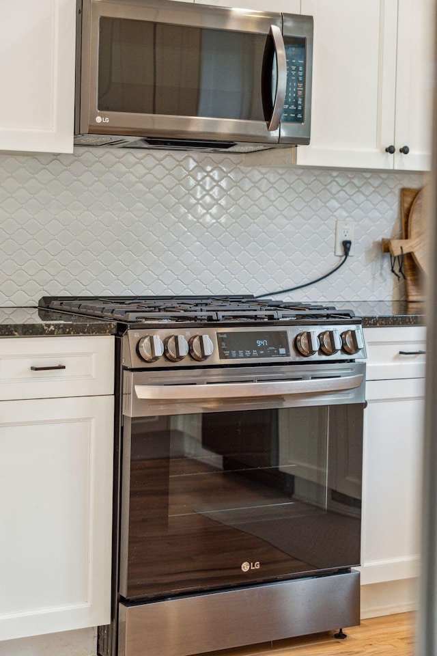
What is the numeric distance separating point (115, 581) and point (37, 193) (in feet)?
4.15

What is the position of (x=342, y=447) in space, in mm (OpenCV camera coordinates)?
(371, 358, 2293)

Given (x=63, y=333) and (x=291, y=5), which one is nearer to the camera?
(x=63, y=333)

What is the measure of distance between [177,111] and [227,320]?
0.70 metres

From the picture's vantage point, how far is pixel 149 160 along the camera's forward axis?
2.68 m

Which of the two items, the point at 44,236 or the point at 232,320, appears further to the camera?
the point at 44,236

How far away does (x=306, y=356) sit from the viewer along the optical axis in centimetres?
220

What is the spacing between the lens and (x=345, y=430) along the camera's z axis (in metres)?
2.30

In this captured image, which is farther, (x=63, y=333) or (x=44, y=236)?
(x=44, y=236)

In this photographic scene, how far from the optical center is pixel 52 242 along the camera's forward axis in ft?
8.43

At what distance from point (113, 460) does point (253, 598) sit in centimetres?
57

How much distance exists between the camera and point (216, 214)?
2807mm

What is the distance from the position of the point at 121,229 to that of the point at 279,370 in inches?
33.4

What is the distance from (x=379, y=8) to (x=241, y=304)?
1.19 m

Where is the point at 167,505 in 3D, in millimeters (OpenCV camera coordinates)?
(-135, 471, 2037)

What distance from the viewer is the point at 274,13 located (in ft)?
8.04

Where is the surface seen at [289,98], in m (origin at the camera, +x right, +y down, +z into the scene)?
(0.23, -0.75, 2.51)

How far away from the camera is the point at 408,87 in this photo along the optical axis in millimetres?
2791

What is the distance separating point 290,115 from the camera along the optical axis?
2.51 meters

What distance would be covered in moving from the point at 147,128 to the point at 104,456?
38.5 inches

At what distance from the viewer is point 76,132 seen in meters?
2.32
